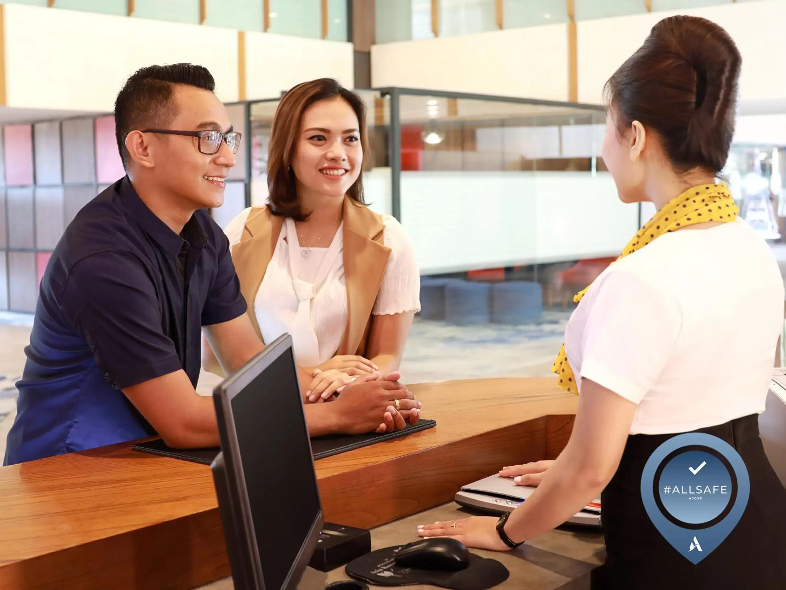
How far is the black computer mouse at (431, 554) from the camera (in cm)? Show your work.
Opposite edges: (395, 552), (469, 557)
Real span ≈ 13.3 cm
Span in pixels = √((469 - 395)² + (557 - 552)²) = 74 px
Focal length ≈ 920 px
Depth = focal length · real span / span in pixels = 920 · 13.3 / 74 = 165.4 cm
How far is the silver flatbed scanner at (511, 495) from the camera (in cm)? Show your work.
Opposite edges: (455, 493), (601, 521)
Real span ≈ 32.3 cm
Span in pixels = √((601 - 455)² + (521 - 493)²) = 149 px
Depth = focal length · real span / span in pixels = 920 · 32.3 / 149 = 199.4 cm
